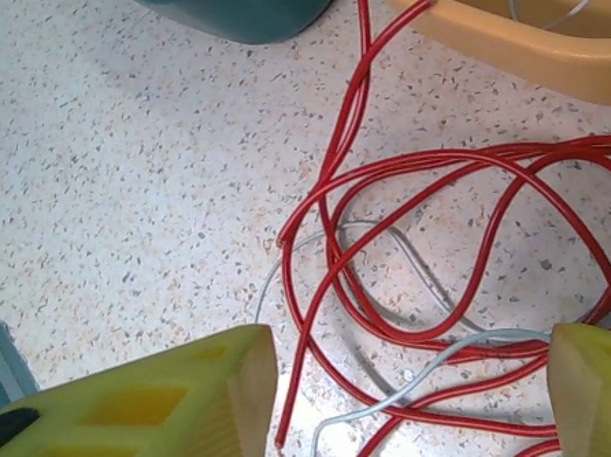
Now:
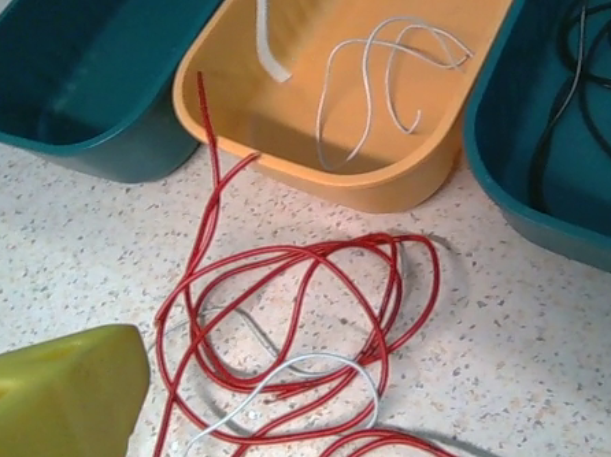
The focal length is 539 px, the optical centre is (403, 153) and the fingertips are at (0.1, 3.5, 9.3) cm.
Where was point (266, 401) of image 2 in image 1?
[428, 361]
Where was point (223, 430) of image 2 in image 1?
[371, 392]
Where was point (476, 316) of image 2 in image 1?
out of view
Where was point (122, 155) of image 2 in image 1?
[240, 3]
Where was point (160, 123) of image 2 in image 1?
out of view
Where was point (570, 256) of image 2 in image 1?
out of view
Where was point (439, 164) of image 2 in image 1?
out of view
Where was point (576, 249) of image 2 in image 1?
out of view
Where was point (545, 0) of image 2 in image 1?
out of view
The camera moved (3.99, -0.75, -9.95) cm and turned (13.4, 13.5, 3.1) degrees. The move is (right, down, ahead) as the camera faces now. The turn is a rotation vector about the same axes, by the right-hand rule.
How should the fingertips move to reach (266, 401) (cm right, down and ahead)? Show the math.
In image 1: (428, 361)
Lens distortion: small
With the camera's turn undone = (428, 361) rotated by (-13.4, -13.5, -3.1) degrees = (311, 530)
Parallax in y = 530 - 401 = 129 px
Pixels from centre = 530 - 153 = 377 px
Depth = (focal length * move down - pixels from centre * move ahead) / parallax = (539 * (-0.75) - 377 * (-9.95)) / 129 = (-404.25 - (-3751.15)) / 129 = 3346.9 / 129 = 25.9 cm
Right of the camera ~ -6.7 cm
Down from the camera ~ 12.1 cm
From the fingertips = (right, down, depth) - fingertips = (-6.7, 12.1, 25.9) - (0.1, 3.5, 9.3) = (-6.8, 8.6, 16.6) cm
Between the fingers? no
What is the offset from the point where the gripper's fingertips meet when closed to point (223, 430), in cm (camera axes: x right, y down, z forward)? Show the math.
In image 1: (371, 392)
Lens distortion: small
With the camera's turn undone = (371, 392) rotated by (-13.4, -13.5, -3.1) degrees = (243, 586)
Parallax in y = 586 - 430 = 156 px
Pixels from centre = 586 - 153 = 433 px
Depth = (focal length * move down - pixels from centre * move ahead) / parallax = (539 * (-0.75) - 433 * (-9.95)) / 156 = (-404.25 - (-4308.35)) / 156 = 3904.1 / 156 = 25.0 cm
Right of the camera ~ -8.5 cm
Down from the camera ~ 13.0 cm
From the fingertips = (right, down, depth) - fingertips = (-8.5, 13.0, 25.0) - (0.1, 3.5, 9.3) = (-8.6, 9.5, 15.7) cm
Between the fingers? no
